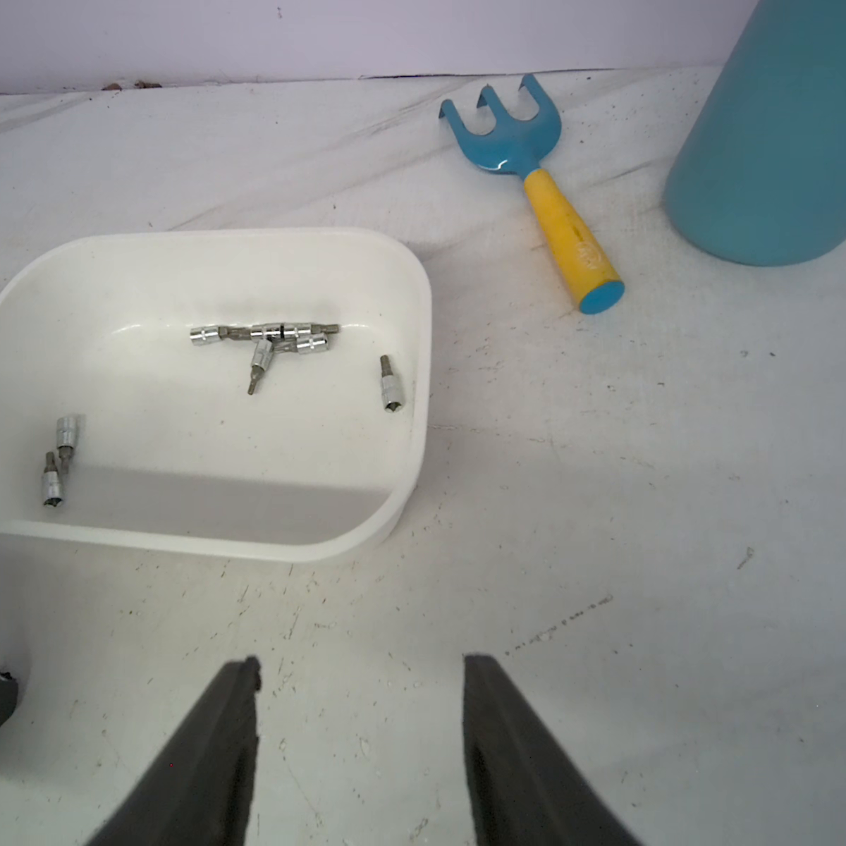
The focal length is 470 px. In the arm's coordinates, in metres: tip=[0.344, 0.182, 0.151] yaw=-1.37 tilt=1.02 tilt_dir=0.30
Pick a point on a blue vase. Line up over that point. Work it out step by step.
Blue vase: at (843, 77)
Going straight down, the gripper lands at: (403, 705)
Offset right in the image ≈ 0.203 m
Offset up in the image ≈ 0.212 m
Image right, in the arm's axes = (cos(yaw), sin(yaw)) = (cos(-1.37), sin(-1.37)) = (0.199, -0.980)
Image up, in the arm's axes = (-sin(yaw), cos(yaw)) = (0.980, 0.199)
Move = offset right * image right + offset up * image up = 0.203 * (0.199, -0.980) + 0.212 * (0.980, 0.199) = (0.248, -0.157) m
Target = tip + move = (0.344, 0.182) + (0.248, -0.157) = (0.592, 0.025) m
Distance to move = sqrt(0.248^2 + (-0.157)^2) = 0.294 m
Already lined up (within 0.02 m)? 0.294 >= 0.02, so no
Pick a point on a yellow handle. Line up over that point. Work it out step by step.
Yellow handle: at (594, 283)
Going straight down, the gripper lands at: (403, 705)
Offset right in the image ≈ 0.118 m
Offset up in the image ≈ 0.190 m
Image right, in the arm's axes = (cos(yaw), sin(yaw)) = (cos(-1.37), sin(-1.37)) = (0.199, -0.980)
Image up, in the arm's axes = (-sin(yaw), cos(yaw)) = (0.980, 0.199)
Move = offset right * image right + offset up * image up = 0.118 * (0.199, -0.980) + 0.190 * (0.980, 0.199) = (0.210, -0.078) m
Target = tip + move = (0.344, 0.182) + (0.210, -0.078) = (0.554, 0.104) m
Distance to move = sqrt(0.210^2 + (-0.078)^2) = 0.224 m
Already lined up (within 0.02 m)? 0.224 >= 0.02, so no
